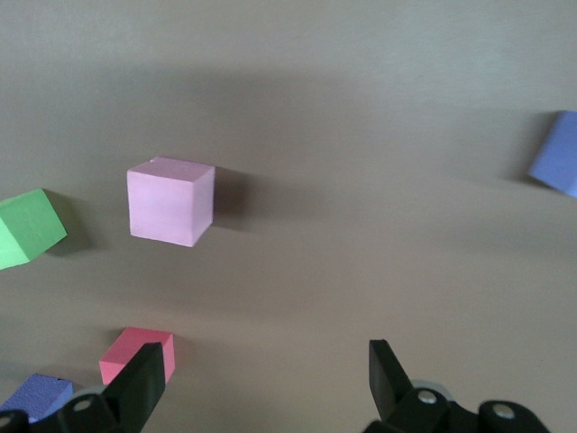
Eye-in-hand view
If every pixel's x is replaced by image width minus x, does the green block at (31, 225) then sit to the left or right of the pink block at (171, 191)?
Answer: right
Starting your eye at the green block at (31, 225) in the image and moving it to the pink block at (171, 191), does your gaze move right or left?
Answer: right
